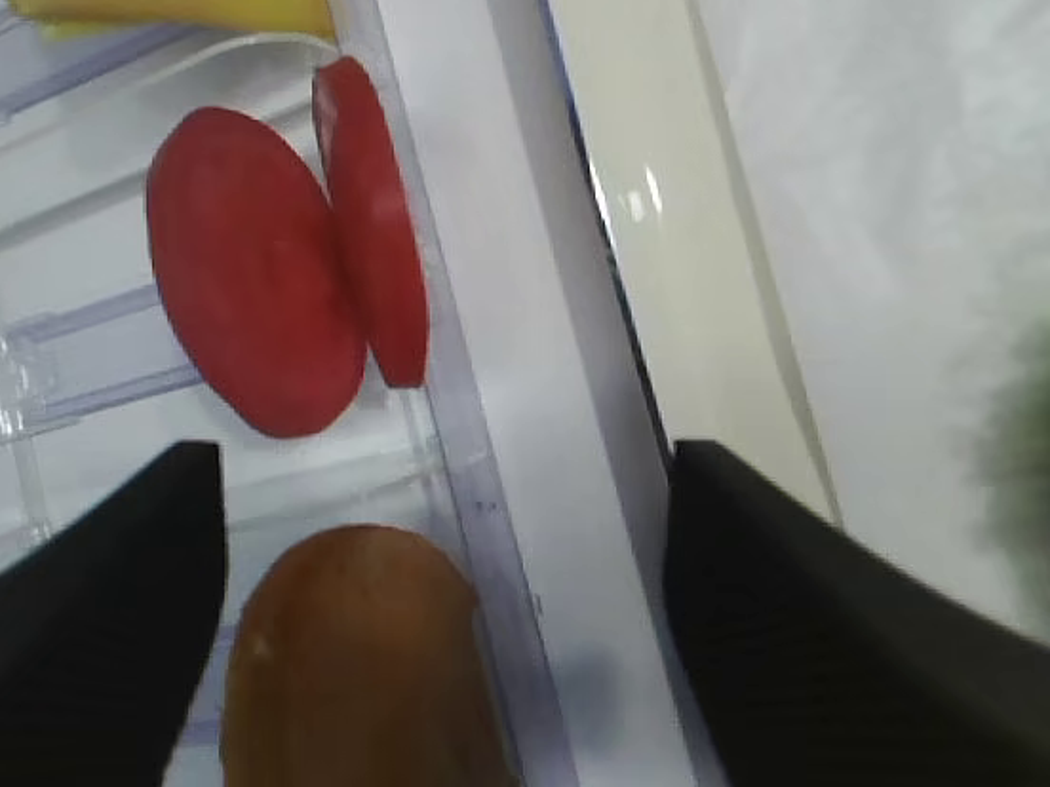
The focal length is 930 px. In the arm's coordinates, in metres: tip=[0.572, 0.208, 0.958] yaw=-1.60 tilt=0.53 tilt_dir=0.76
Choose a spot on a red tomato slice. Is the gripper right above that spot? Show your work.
Red tomato slice: at (244, 248)
Where the gripper would land: (641, 392)
Error right in the image ≈ -0.085 m
Error up in the image ≈ 0.038 m
Image right, in the arm's axes = (cos(yaw), sin(yaw)) = (cos(-1.60), sin(-1.60)) = (-0.029, -1.000)
Image up, in the arm's axes = (-sin(yaw), cos(yaw)) = (1.000, -0.029)
Move = error right × image right + error up × image up = -0.085 × (-0.029, -1.000) + 0.038 × (1.000, -0.029) = (0.040, 0.084) m
New position = tip + move = (0.572, 0.208) + (0.040, 0.084) = (0.612, 0.292) m
Distance to move = √(0.040² + 0.084²) = 0.093 m
Lined up (within 0.02 m)? 0.093 ≥ 0.02, so no
